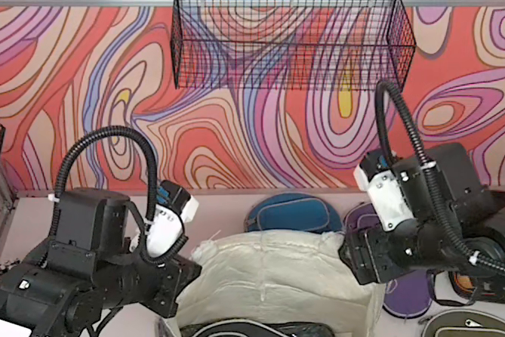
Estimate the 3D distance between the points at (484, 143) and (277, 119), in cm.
44.8
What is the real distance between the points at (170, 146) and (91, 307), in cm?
71.3
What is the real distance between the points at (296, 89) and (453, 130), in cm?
34.1
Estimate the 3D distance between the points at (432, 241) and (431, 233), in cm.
0.9
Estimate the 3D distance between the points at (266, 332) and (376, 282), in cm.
30.4
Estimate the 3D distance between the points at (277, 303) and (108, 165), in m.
0.54
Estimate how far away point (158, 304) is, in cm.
63.3
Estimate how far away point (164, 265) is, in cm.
62.3
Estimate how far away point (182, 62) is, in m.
0.91
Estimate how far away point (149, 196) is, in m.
0.59
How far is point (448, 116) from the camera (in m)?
1.13
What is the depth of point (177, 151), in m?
1.18
